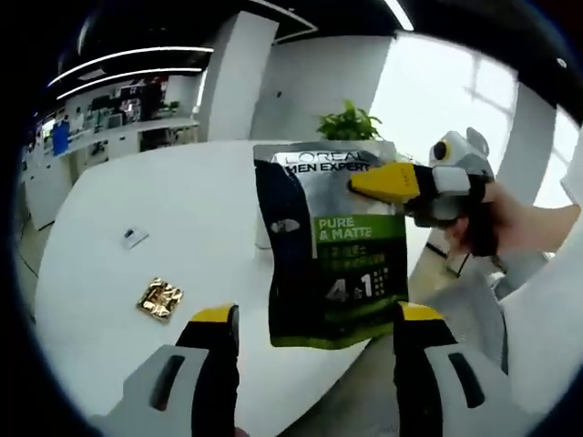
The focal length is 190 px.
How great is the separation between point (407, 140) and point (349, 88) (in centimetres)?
103.9

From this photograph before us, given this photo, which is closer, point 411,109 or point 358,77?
point 411,109

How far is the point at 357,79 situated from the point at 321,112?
72.0 centimetres

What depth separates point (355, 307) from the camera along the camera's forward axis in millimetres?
112

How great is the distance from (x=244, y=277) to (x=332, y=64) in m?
2.97

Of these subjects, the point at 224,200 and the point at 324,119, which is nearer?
the point at 224,200

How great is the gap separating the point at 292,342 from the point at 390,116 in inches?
96.85

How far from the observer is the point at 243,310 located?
0.759 ft

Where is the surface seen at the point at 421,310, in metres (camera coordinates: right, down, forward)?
(0.060, 0.047, 0.084)

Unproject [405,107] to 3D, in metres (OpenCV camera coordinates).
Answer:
(1.120, -1.368, 1.757)

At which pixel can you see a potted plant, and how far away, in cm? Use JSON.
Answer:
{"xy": [351, 123], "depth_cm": 90.5}

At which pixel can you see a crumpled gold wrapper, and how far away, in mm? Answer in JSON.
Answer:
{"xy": [159, 298], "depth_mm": 196}

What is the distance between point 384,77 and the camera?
1746 millimetres

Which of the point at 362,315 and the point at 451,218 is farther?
the point at 451,218

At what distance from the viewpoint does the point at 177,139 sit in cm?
257.8

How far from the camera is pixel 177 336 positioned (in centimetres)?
16.5

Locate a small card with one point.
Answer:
(135, 238)

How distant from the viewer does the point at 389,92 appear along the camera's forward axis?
1795 mm

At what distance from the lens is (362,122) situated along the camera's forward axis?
891mm

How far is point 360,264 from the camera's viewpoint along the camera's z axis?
11.6cm

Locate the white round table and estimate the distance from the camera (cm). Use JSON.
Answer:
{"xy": [182, 200], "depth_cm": 40.5}
